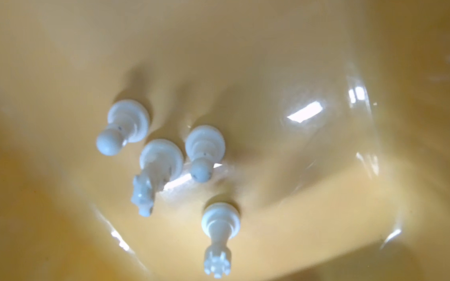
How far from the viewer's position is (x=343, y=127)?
0.106m

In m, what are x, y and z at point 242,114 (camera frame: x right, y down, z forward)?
(0.007, -0.009, 0.106)

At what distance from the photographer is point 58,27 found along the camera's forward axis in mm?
96

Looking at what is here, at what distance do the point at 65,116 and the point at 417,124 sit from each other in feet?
0.427

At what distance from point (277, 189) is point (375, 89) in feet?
0.174

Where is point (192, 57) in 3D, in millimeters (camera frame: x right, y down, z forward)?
(-12, -28, 98)

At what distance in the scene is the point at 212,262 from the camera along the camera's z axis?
0.329 ft

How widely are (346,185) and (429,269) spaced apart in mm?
48

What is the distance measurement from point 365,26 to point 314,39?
16mm

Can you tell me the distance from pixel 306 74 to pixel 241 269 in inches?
3.84

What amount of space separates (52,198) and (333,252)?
0.134 metres

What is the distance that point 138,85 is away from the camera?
0.338 ft

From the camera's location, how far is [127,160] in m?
0.115

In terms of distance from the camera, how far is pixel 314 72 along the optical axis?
99 mm

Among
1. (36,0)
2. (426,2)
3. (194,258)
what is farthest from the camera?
(194,258)

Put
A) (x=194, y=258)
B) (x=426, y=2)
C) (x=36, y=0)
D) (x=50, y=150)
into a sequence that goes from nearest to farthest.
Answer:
(x=426, y=2) → (x=36, y=0) → (x=50, y=150) → (x=194, y=258)

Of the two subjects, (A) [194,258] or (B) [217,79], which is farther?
(A) [194,258]

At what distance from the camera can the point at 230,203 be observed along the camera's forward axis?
122 millimetres

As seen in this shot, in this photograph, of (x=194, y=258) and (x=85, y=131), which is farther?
(x=194, y=258)

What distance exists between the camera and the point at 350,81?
9.9cm

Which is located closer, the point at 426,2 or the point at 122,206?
the point at 426,2

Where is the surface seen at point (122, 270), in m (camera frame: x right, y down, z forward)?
(-0.053, 0.062, 0.133)

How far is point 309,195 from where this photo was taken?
0.119 m
